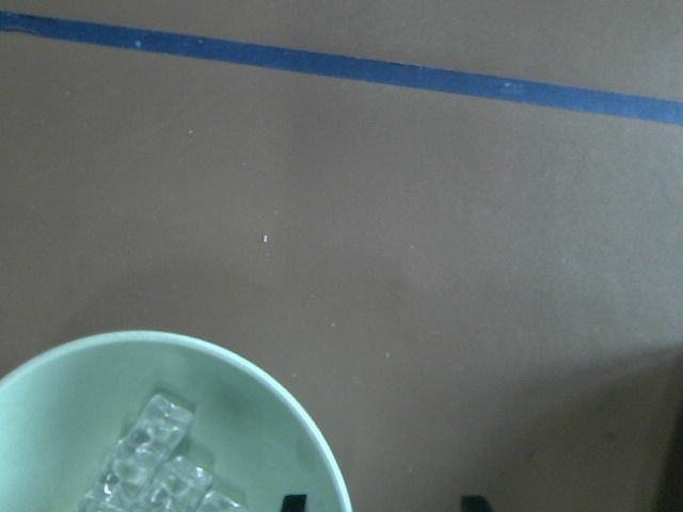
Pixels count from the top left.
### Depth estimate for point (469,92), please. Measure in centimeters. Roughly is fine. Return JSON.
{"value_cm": 21}

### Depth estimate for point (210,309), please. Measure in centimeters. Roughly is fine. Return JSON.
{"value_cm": 21}

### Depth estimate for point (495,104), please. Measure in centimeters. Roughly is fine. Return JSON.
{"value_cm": 21}

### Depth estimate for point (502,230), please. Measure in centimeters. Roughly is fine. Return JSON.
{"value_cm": 21}

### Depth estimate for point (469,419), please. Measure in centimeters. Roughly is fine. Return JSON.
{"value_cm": 20}

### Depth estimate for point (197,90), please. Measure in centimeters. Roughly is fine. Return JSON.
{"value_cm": 22}

